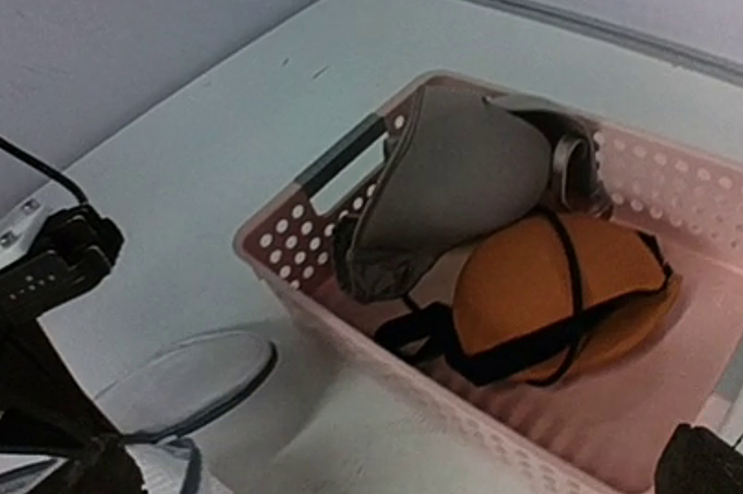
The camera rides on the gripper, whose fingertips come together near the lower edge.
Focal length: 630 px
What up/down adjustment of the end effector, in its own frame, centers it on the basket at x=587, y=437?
191 millimetres down
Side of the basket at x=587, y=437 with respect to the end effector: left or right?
right
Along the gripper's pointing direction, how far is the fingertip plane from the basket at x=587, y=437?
156 millimetres
